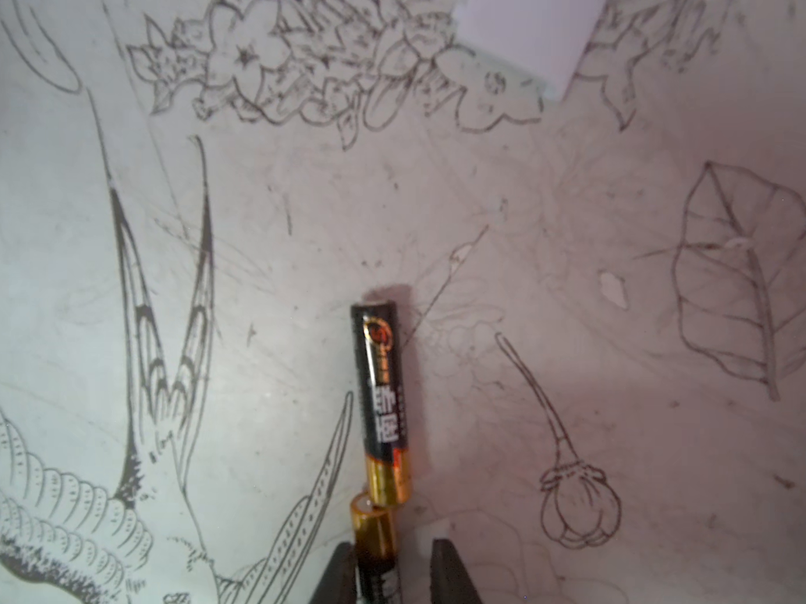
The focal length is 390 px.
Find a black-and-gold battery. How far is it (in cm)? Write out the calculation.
Location: (373, 318)
Endpoints: (373, 303), (392, 506)
Apparent size = sqrt((392 - 373)^2 + (506 - 303)^2) = 204 px
Real size ≈ 4.3 cm
Distance from the camera = focal length * real size / apparent size = 390 * 4.3 / 204 = 8.2 cm
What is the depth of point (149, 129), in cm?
8.7
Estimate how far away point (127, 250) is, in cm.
9.2
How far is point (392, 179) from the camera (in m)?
0.085
